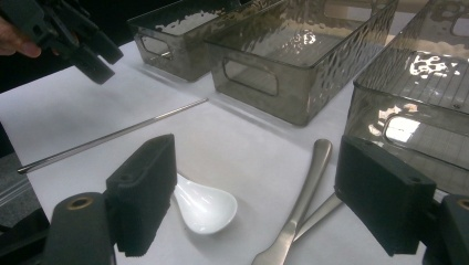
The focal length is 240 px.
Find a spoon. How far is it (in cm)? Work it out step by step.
Pixel: (207, 203)
Opposite edges: (192, 230), (209, 186)
Size in the image = sqrt((209 - 192)^2 + (230 - 186)^2) = 47 px
Actual size ≈ 4.2 cm
Distance = focal length * actual size / size in the image = 240 * 4.2 / 47 = 21.4 cm
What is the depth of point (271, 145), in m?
0.263
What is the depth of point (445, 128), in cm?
17.1
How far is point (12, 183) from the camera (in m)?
1.130
